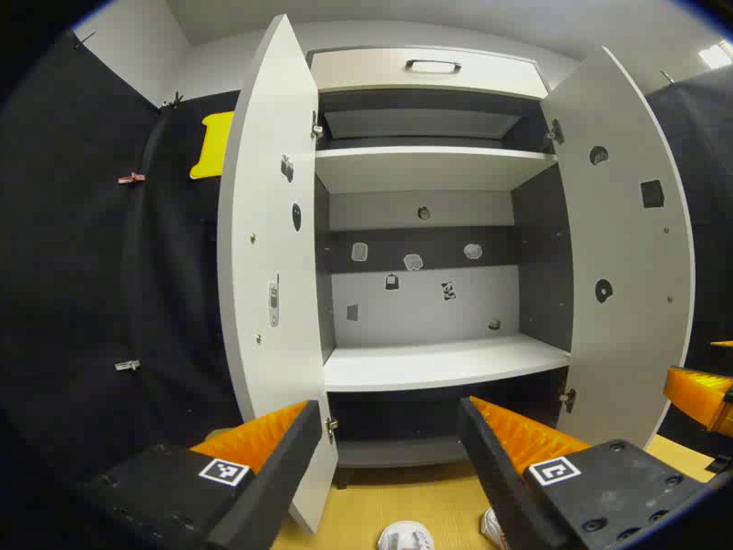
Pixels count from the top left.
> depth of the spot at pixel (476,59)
Somewhere near 16.8 inches.
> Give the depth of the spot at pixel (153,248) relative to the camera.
I'd estimate 31.7 inches.
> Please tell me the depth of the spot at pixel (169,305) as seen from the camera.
Maybe 31.6 inches.
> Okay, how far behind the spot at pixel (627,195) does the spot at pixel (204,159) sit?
The gap is 23.1 inches.
